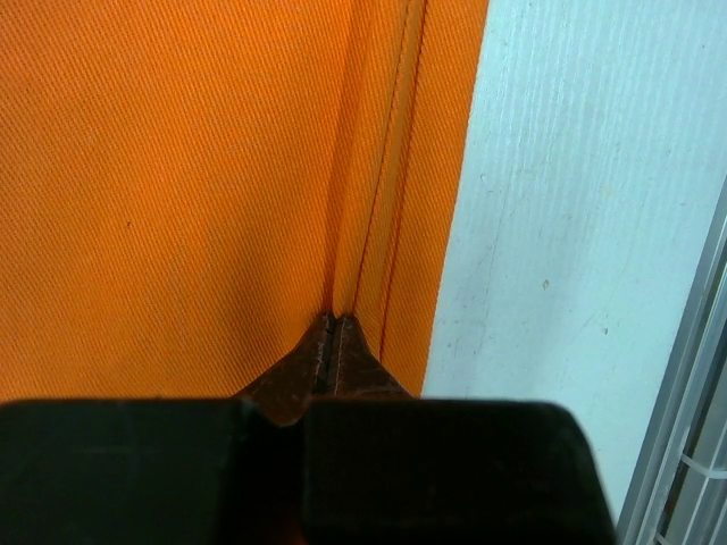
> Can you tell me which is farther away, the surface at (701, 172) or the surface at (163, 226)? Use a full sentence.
Comparing how far the surface at (701, 172) and the surface at (163, 226) are from the camera, the farther is the surface at (701, 172).
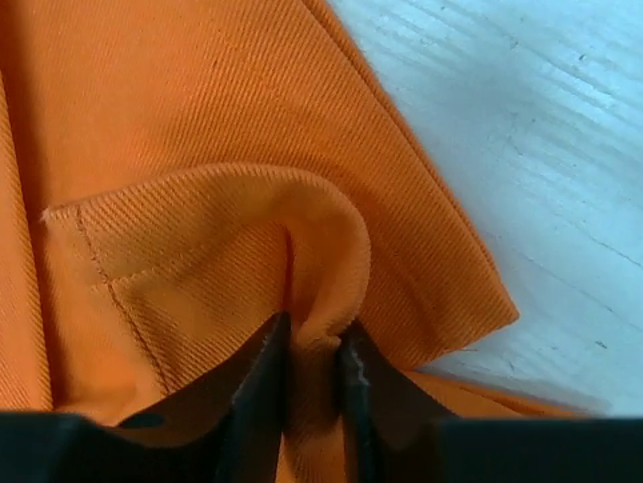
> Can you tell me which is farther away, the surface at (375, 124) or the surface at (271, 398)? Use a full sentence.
Comparing how far the surface at (375, 124) and the surface at (271, 398) are from the camera, the farther is the surface at (375, 124).
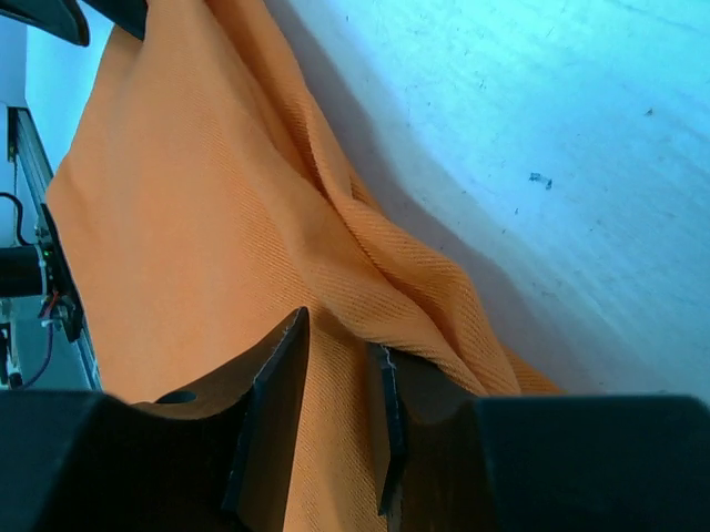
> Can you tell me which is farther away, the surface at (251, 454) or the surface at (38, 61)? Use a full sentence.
Comparing how far the surface at (251, 454) and the surface at (38, 61) are from the camera, the farther is the surface at (38, 61).
